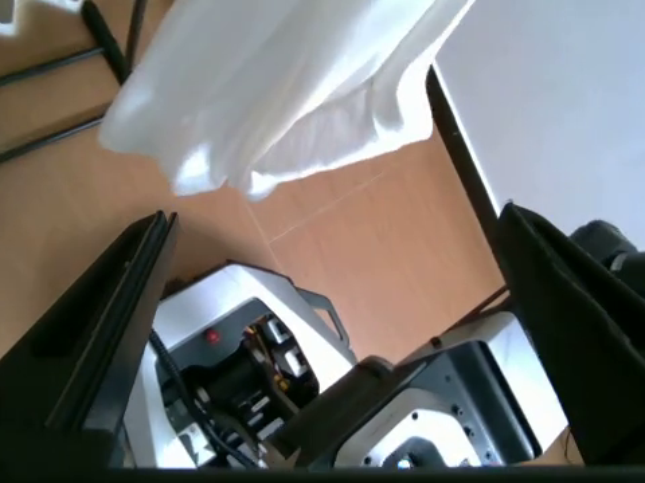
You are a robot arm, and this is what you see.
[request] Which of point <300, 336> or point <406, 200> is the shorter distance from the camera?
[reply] Pretty sure it's point <300, 336>.
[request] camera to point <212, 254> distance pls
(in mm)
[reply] Somewhere near 1241 millimeters.
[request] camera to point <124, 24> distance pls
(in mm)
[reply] Roughly 1158 millimeters from the viewpoint.
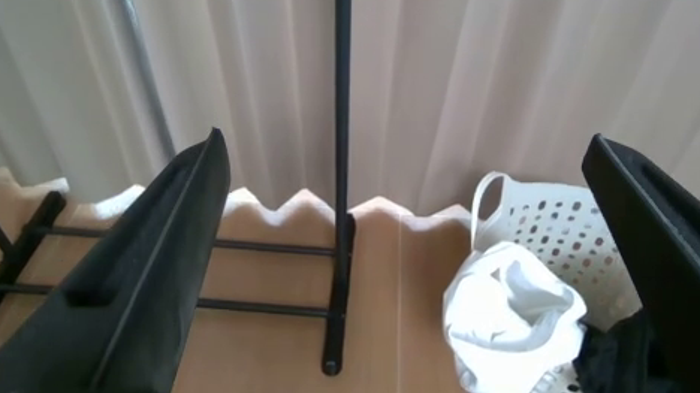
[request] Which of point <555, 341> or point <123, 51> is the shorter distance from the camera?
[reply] Pretty sure it's point <555, 341>.
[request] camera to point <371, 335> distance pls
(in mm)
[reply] Somewhere near 1066 millimeters.
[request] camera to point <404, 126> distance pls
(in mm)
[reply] Roughly 1113 millimeters from the viewpoint.
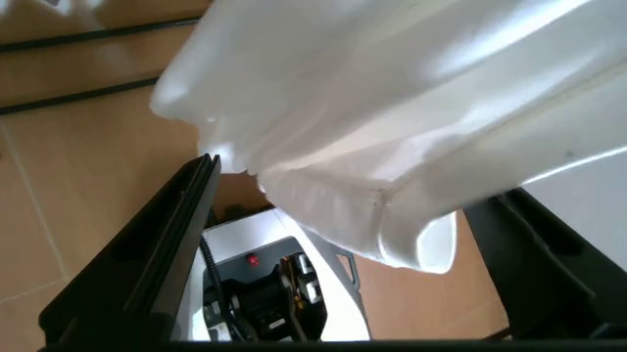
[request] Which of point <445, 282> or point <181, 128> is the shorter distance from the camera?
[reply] Pretty sure it's point <181, 128>.
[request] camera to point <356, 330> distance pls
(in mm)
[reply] Somewhere near 1011 millimeters.
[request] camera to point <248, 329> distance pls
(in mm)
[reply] Roughly 886 millimeters from the viewpoint.
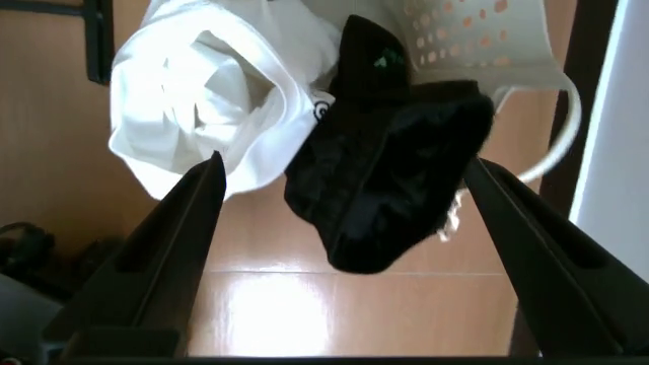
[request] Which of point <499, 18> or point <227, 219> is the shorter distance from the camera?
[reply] Pretty sure it's point <499, 18>.
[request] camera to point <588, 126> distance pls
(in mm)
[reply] Somewhere near 675 millimeters.
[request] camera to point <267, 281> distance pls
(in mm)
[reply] Roughly 751 millimeters from the viewpoint.
